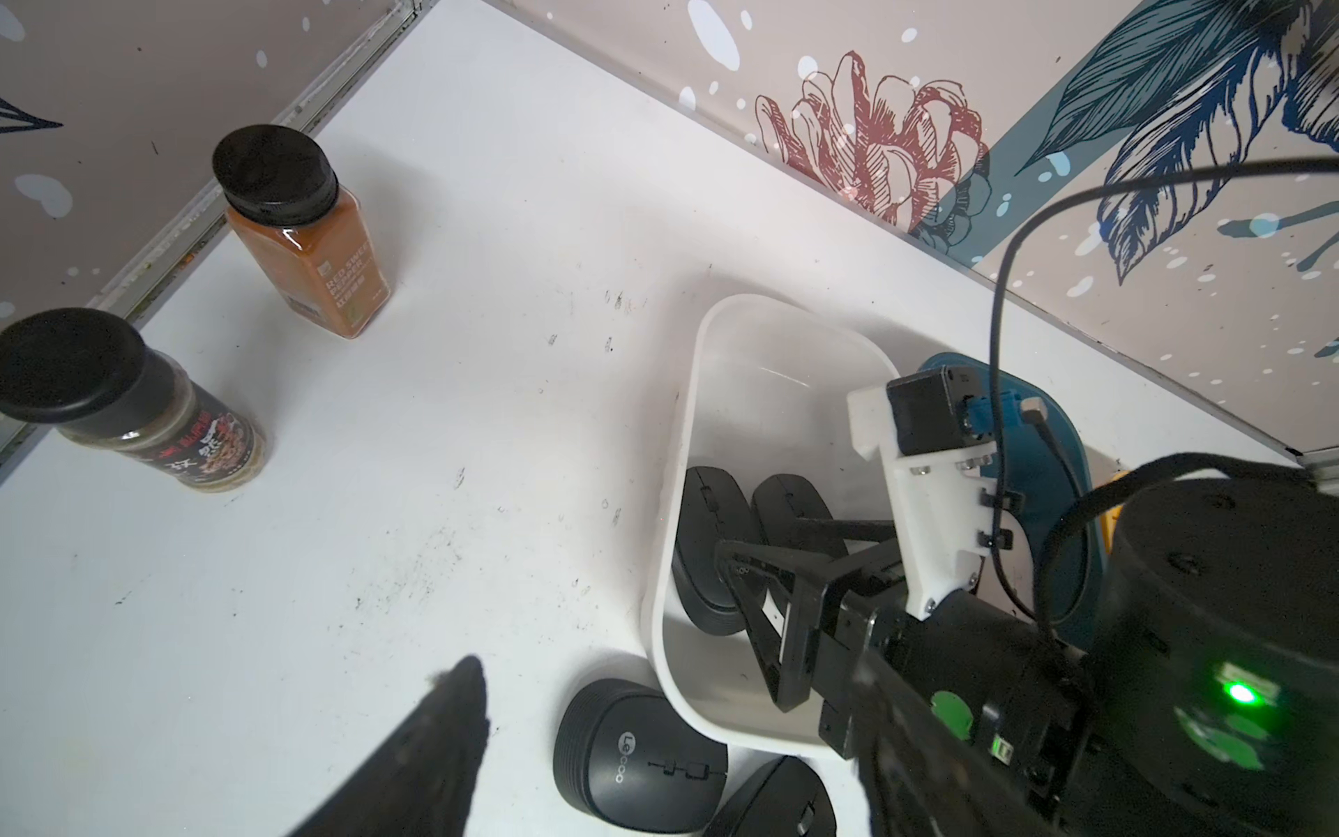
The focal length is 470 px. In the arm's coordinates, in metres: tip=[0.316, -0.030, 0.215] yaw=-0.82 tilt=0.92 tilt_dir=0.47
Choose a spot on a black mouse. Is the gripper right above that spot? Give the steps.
Black mouse: pixel (639, 771)
Where the gripper would land: (549, 642)
Error right in the picture ≈ 0.045 m
Error up in the picture ≈ -0.056 m
Picture right, in the arm's axes = (cos(yaw), sin(yaw)) = (cos(-0.82), sin(-0.82)) = (0.682, -0.731)
Picture up, in the arm's axes = (-sin(yaw), cos(yaw)) = (0.731, 0.682)
Move = error right × picture right + error up × picture up = 0.045 × (0.682, -0.731) + (-0.056) × (0.731, 0.682) = (-0.010, -0.071) m
Target = tip + move = (0.316, -0.030) + (-0.010, -0.071) = (0.306, -0.101) m
Length of the move = √((-0.010)² + (-0.071)²) = 0.072 m
Lined up (within 0.02 m)? 0.072 ≥ 0.02, so no
